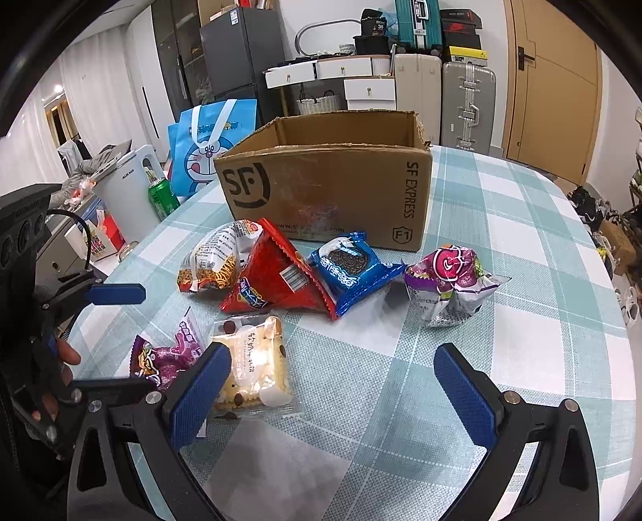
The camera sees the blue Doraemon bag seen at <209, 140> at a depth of 55.6 cm.
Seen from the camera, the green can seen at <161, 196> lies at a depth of 55.8 cm.
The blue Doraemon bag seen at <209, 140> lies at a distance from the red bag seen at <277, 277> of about 60.7 cm.
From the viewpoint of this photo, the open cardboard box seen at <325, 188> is 23.8 cm away.
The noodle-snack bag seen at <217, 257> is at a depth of 21.8 cm.
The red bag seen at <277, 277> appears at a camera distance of 19.9 cm.
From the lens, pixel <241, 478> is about 13.0 cm away.
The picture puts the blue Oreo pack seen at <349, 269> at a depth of 21.8 cm.
